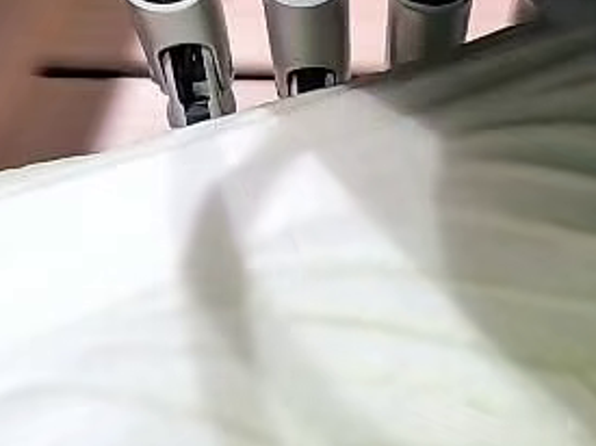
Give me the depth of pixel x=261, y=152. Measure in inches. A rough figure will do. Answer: ~3 in
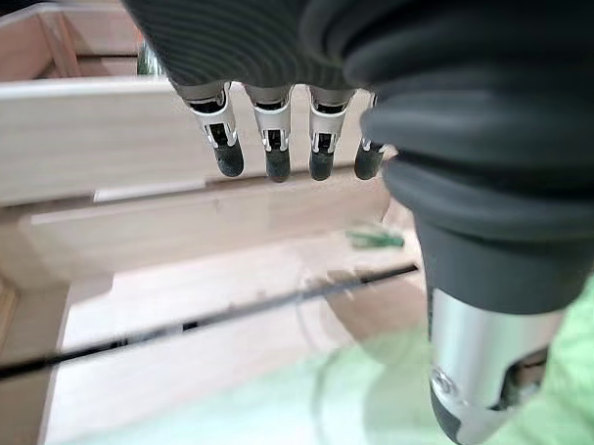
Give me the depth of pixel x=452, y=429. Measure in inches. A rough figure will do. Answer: ~3 in
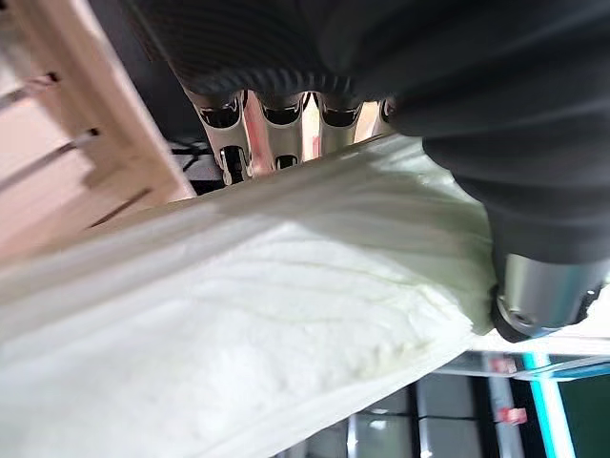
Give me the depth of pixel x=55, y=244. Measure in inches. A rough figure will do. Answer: ~3 in
